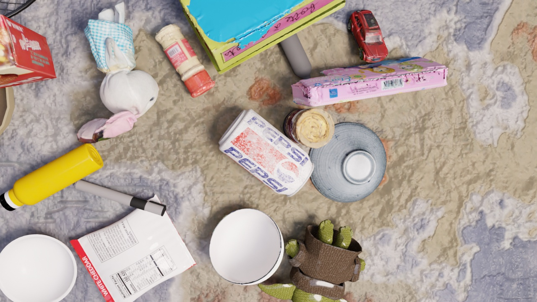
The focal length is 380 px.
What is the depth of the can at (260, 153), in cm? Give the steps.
Opposite edges: (230, 125), (305, 184)
Physical size ~ 14.6 cm
Size in pixels = sqrt((305 - 230)**2 + (184 - 125)**2) = 95 px
Distance from the camera = focal length * physical size / size in pixels = 380 * 14.6 / 95 = 58.4 cm
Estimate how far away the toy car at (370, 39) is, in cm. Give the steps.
Opposite edges: (356, 10), (378, 61)
Physical size ~ 8.7 cm
Size in pixels = sqrt((378 - 356)**2 + (61 - 10)**2) = 56 px
Distance from the camera = focal length * physical size / size in pixels = 380 * 8.7 / 56 = 59.0 cm
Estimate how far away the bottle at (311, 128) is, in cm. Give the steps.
Opposite edges: (283, 127), (334, 127)
Physical size ~ 7.8 cm
Size in pixels = 334 - 283 = 51 px
Distance from the camera = focal length * physical size / size in pixels = 380 * 7.8 / 51 = 58.1 cm
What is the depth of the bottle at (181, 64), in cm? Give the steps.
Opposite edges: (162, 27), (205, 92)
Physical size ~ 11.6 cm
Size in pixels = sqrt((205 - 162)**2 + (92 - 27)**2) = 78 px
Distance from the camera = focal length * physical size / size in pixels = 380 * 11.6 / 78 = 56.5 cm
